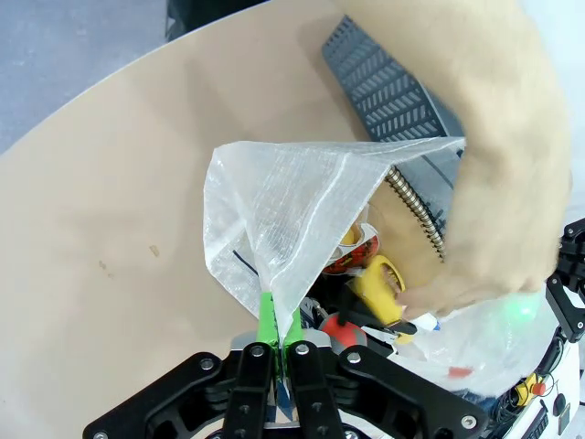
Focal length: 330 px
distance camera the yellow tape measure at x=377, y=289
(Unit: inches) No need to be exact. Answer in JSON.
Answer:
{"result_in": 11}
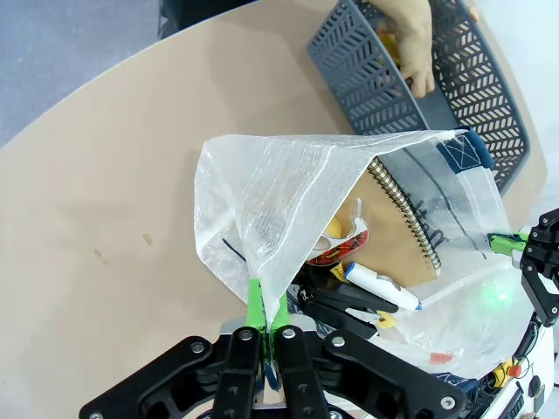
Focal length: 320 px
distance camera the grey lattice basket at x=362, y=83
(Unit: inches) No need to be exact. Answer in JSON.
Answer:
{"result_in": 13}
